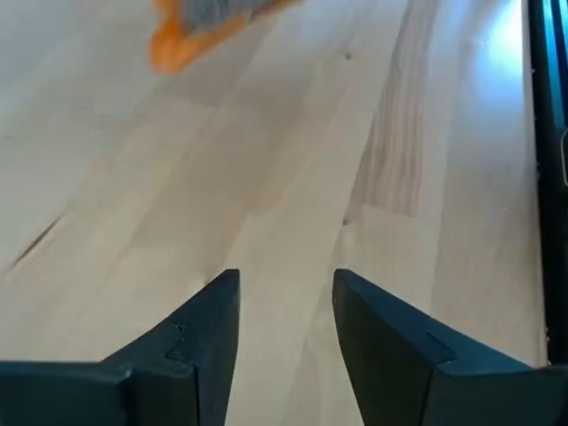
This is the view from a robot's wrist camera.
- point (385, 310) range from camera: 8.0 cm.
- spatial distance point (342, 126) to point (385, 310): 18.3 cm.
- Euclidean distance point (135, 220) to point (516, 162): 22.3 cm.
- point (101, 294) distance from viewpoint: 16.9 cm.
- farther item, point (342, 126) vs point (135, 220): Point (342, 126).
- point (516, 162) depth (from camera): 24.0 cm.
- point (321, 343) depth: 16.7 cm.
